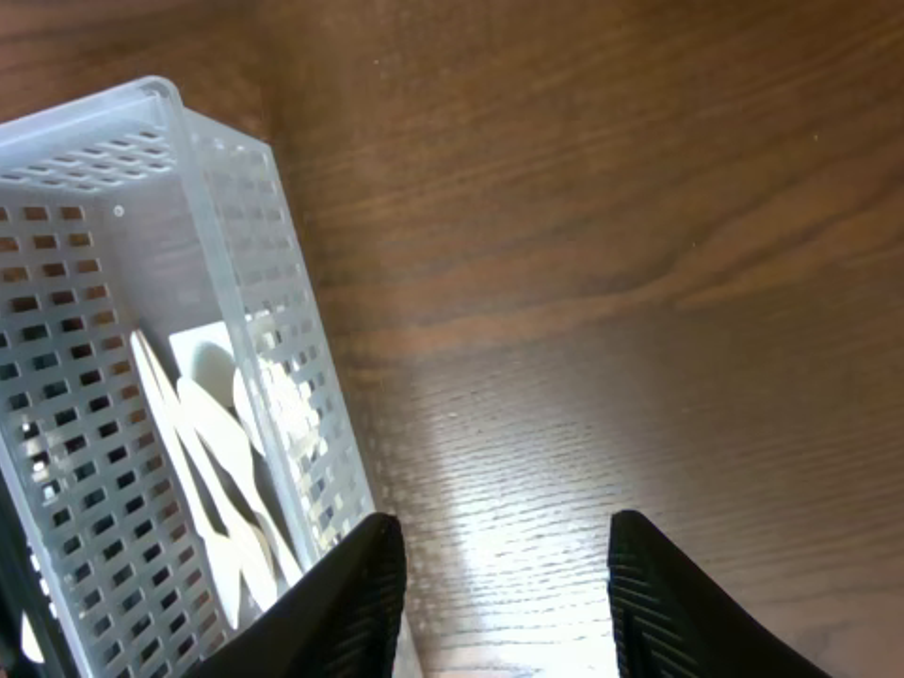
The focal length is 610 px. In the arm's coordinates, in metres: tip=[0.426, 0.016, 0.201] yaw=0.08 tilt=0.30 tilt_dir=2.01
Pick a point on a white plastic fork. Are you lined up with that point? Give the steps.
White plastic fork: at (219, 545)
Where the gripper would land: (544, 343)
Gap right in the picture ≈ -0.177 m
Gap up in the picture ≈ -0.115 m
Picture right, in the arm's axes = (cos(yaw), sin(yaw)) = (cos(0.08), sin(0.08)) = (0.997, 0.080)
Picture up, in the arm's axes = (-sin(yaw), cos(yaw)) = (-0.080, 0.997)
Move = gap right × picture right + gap up × picture up = -0.177 × (0.997, 0.080) + (-0.115) × (-0.080, 0.997) = (-0.167, -0.129) m
New position = tip + move = (0.426, 0.016) + (-0.167, -0.129) = (0.259, -0.113) m
Length of the move = √((-0.167)² + (-0.129)²) = 0.211 m
Lined up (within 0.02 m)? 0.211 ≥ 0.02, so no
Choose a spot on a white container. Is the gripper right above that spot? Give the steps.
White container: at (96, 213)
Where the gripper would land: (544, 343)
Gap right in the picture ≈ -0.231 m
Gap up in the picture ≈ 0.064 m
Picture right, in the arm's axes = (cos(yaw), sin(yaw)) = (cos(0.08), sin(0.08)) = (0.997, 0.080)
Picture up, in the arm's axes = (-sin(yaw), cos(yaw)) = (-0.080, 0.997)
Move = gap right × picture right + gap up × picture up = -0.231 × (0.997, 0.080) + 0.064 × (-0.080, 0.997) = (-0.235, 0.045) m
New position = tip + move = (0.426, 0.016) + (-0.235, 0.045) = (0.191, 0.061) m
Length of the move = √((-0.235)² + 0.045²) = 0.239 m
Lined up (within 0.02 m)? 0.239 ≥ 0.02, so no
